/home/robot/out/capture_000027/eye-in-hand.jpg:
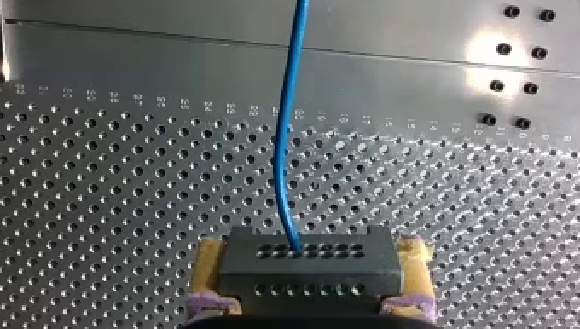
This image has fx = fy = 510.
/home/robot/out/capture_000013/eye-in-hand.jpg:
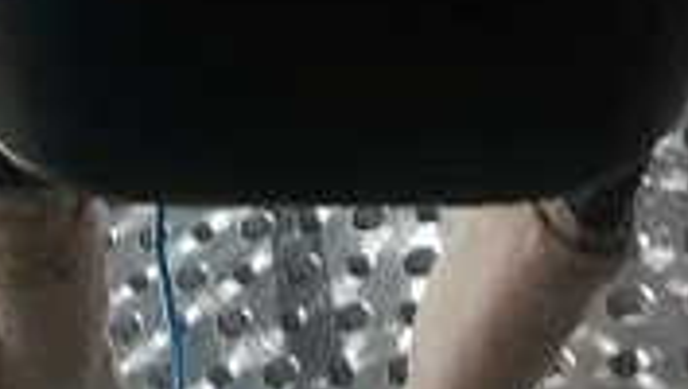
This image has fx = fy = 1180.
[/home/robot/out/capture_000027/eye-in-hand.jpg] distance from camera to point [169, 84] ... 0.450 metres.
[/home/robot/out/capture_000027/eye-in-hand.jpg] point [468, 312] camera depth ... 0.505 metres.
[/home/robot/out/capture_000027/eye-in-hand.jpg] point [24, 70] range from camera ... 0.448 metres.
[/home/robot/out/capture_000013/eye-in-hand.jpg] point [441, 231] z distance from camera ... 0.266 metres.
